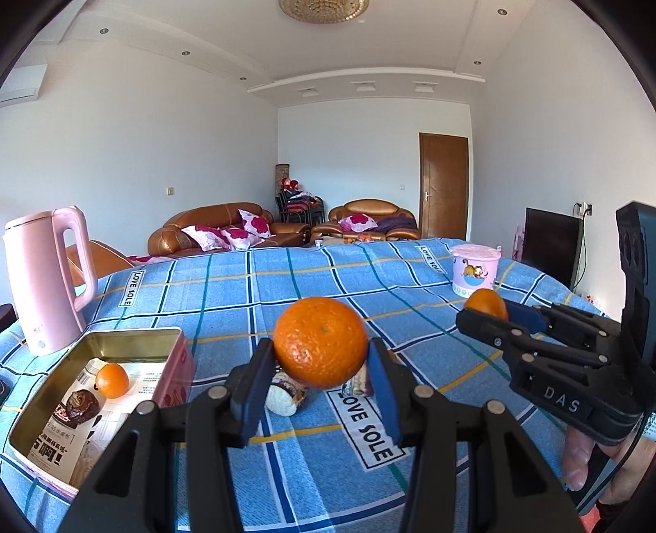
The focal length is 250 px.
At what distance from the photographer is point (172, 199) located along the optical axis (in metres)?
2.365

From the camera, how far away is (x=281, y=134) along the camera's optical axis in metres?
4.178

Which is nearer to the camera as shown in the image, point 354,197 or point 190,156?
point 190,156

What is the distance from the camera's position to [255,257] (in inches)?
18.50

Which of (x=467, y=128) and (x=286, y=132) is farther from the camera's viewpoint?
(x=286, y=132)

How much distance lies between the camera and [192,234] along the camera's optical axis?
2.155m

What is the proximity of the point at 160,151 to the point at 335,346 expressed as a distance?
2.979 metres

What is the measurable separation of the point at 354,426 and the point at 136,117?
2976mm

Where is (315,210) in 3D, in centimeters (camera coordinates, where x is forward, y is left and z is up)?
(403.0, 9.7, 115.5)

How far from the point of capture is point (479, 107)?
2.711 metres

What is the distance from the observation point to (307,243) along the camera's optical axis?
3414 millimetres

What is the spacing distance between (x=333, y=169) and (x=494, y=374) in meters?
4.410

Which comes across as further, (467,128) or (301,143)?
(301,143)

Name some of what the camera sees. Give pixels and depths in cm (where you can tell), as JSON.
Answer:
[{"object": "open tin", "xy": [174, 369], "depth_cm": 18.2}, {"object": "pink kettle", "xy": [45, 279]}, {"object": "blue checked table", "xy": [287, 287], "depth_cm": 41.6}, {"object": "dark brown fruit", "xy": [82, 404]}]

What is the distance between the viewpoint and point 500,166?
102.46 inches

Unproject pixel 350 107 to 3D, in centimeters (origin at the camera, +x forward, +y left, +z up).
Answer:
(368.0, -53.2, 308.4)

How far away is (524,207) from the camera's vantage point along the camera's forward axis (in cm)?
222.1

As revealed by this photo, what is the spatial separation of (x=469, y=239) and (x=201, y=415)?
182.96 inches
